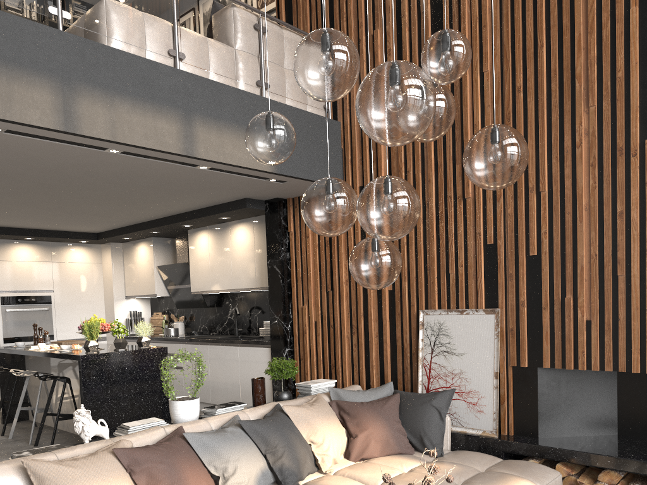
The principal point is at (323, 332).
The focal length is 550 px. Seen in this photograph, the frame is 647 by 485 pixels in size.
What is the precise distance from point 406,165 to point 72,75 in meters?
2.67

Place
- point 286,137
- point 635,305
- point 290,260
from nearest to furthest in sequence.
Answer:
point 286,137 → point 635,305 → point 290,260

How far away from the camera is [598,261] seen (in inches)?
150

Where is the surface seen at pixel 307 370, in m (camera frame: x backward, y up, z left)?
(-5.73, -0.39, 0.17)

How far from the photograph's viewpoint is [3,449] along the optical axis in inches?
210

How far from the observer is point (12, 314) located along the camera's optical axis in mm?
7487

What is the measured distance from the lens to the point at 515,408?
14.1ft

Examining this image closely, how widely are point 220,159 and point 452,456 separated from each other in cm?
282

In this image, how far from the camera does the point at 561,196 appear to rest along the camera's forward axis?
395 centimetres

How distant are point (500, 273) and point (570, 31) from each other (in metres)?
1.73

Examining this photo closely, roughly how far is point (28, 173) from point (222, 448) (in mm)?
2791

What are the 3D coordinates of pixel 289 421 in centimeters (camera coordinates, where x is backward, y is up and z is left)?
(-383, -62, 24)

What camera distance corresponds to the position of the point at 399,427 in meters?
4.20

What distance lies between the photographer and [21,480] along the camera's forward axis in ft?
9.02

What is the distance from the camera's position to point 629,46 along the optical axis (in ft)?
11.8

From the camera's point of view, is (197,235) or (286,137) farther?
(197,235)

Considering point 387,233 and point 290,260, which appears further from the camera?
point 290,260

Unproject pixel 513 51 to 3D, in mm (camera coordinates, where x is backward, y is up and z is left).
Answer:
(-4114, 2092, -1417)

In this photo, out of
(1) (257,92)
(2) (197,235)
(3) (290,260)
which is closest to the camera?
(1) (257,92)

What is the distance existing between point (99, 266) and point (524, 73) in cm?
657

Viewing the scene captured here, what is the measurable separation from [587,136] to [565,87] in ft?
1.30

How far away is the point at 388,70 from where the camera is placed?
1537mm

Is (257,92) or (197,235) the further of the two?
(197,235)
